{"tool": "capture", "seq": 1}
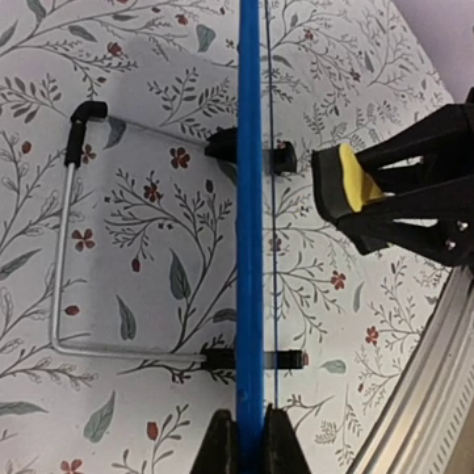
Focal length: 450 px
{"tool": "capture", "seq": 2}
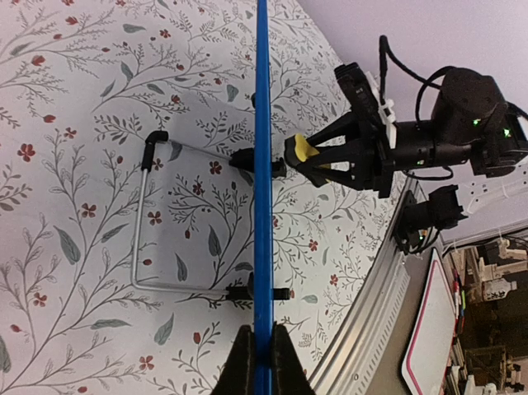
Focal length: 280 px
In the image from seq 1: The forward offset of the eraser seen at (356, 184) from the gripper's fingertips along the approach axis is 139 mm.
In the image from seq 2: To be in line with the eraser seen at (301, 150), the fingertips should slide 43 mm right.
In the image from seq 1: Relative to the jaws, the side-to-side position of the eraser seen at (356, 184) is 53 mm right.
